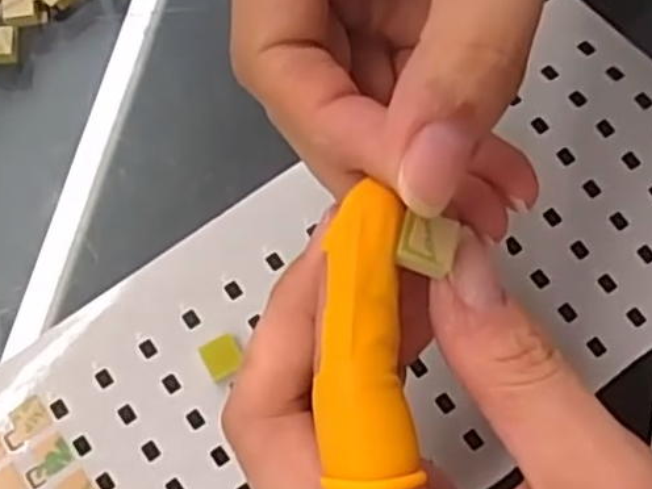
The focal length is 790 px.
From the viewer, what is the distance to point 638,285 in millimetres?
233

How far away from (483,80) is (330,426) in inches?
2.51

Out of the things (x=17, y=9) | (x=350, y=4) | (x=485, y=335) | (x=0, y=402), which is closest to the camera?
(x=485, y=335)

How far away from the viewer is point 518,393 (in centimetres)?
14.6

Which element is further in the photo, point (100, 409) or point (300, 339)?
point (100, 409)

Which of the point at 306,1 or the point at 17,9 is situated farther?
the point at 17,9

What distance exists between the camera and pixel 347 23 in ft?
0.58

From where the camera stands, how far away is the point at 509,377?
147mm

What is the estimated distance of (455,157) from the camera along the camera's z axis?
0.14m

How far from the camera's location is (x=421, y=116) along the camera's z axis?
137 mm

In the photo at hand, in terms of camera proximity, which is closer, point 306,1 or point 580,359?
point 306,1

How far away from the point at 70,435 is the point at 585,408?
0.13m

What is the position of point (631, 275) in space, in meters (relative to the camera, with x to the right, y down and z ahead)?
(0.086, 0.009, 0.234)

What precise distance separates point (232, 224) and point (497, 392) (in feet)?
0.35

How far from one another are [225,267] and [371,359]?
9.6cm

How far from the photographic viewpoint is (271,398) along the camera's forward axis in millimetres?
153

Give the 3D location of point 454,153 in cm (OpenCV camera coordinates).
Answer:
(2.2, -1.6, 14.0)

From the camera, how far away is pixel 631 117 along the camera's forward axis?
0.24 m

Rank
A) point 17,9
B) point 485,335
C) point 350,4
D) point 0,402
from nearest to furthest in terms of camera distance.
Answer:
point 485,335
point 350,4
point 0,402
point 17,9

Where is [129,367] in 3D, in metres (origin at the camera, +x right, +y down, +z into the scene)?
(-0.055, 0.034, 0.216)

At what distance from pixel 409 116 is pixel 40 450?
0.454ft

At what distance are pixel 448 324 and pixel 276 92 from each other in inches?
2.13

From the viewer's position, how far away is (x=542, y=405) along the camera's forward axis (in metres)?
0.15
